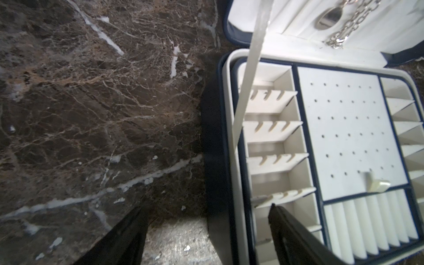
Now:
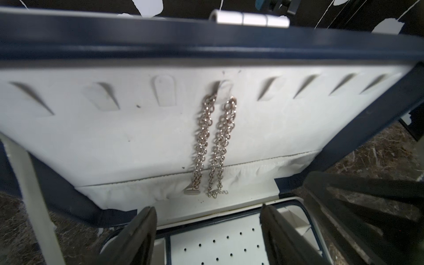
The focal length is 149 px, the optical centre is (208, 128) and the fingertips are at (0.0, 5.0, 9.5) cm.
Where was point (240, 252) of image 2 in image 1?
[359, 102]
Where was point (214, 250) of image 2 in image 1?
[337, 92]
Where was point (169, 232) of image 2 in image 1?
[295, 63]
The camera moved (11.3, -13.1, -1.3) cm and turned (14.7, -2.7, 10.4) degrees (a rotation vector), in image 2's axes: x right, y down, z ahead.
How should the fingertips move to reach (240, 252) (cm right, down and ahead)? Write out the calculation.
Match in image 1: (359, 102)
Lens distortion: small
Corrected for the turn = (359, 102) rotated by (-14.7, 2.7, -10.4) degrees = (364, 112)
Parallax in y = 112 - 252 = -140 px
Pixels from centre = 112 - 128 = -16 px
Depth = (focal length · move down - pixels from centre · move ahead) / parallax = (149 · (-13.1) - (-16) · (-1.3)) / (-140) = (-1951.9 - 20.8) / (-140) = -1972.7 / (-140) = 14.1 cm
Right of the camera ≈ 3.1 cm
Down from the camera ≈ 11.1 cm
Offset = (right, down, depth) - fingertips = (3.1, 11.1, 14.1) - (0.0, 5.0, 9.5) = (3.1, 6.1, 4.6) cm
Between the fingers? no
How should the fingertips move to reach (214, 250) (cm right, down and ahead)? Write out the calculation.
Match in image 1: (337, 92)
Lens distortion: small
Corrected for the turn = (337, 92) rotated by (-14.7, 2.7, -10.4) degrees = (338, 107)
Parallax in y = 107 - 250 = -143 px
Pixels from centre = 107 - 128 = -21 px
Depth = (focal length · move down - pixels from centre · move ahead) / parallax = (149 · (-13.1) - (-21) · (-1.3)) / (-143) = (-1951.9 - 27.3) / (-143) = -1979.2 / (-143) = 13.8 cm
Right of the camera ≈ 0.6 cm
Down from the camera ≈ 10.6 cm
Offset = (right, down, depth) - fingertips = (0.6, 10.6, 13.8) - (0.0, 5.0, 9.5) = (0.6, 5.6, 4.3) cm
Between the fingers? no
